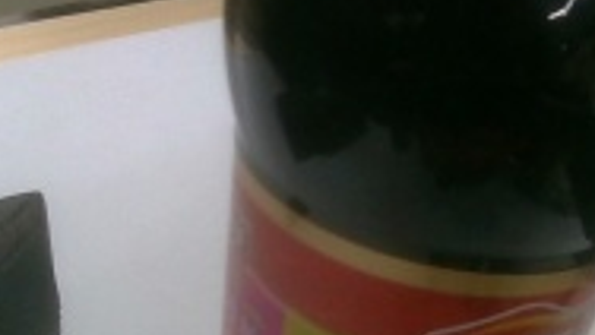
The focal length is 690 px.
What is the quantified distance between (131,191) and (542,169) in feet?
0.869

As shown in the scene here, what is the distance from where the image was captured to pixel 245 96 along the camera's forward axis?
8.6 cm

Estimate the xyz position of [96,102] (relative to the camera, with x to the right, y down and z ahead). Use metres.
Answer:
(-0.112, -0.036, 0.384)

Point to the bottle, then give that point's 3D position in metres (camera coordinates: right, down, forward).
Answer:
(444, 191), at (0.016, 0.003, 0.074)

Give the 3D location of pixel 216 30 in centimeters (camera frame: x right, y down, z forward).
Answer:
(-5.8, -9.9, 49.8)

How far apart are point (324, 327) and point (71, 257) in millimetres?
204

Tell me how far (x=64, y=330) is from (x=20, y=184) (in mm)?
97

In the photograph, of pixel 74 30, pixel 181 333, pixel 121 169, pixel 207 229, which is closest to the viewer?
pixel 181 333

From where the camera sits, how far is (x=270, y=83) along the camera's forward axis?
8.0 cm

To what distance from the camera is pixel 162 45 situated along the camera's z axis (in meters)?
0.461

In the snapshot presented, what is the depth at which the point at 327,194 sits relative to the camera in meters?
0.081

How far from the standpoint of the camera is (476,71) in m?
0.068

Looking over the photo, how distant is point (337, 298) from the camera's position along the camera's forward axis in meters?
0.088

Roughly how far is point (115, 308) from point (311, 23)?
7.94 inches

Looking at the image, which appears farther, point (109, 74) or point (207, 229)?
point (109, 74)

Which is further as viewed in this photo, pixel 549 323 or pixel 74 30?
pixel 74 30

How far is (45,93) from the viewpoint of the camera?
1.269 feet

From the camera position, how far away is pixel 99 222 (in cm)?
29.3
